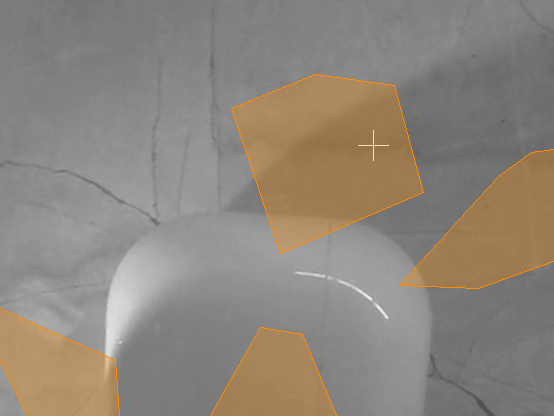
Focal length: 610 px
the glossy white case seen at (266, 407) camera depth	2.9 inches
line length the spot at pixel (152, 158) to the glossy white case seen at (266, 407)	1.7 inches
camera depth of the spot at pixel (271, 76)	3.7 inches
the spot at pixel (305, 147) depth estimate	3.7 inches
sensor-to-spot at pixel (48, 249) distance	3.8 inches
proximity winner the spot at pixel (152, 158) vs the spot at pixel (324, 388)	The spot at pixel (324, 388)
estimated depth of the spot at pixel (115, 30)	3.7 inches
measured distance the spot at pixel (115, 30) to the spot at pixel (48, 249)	1.4 inches
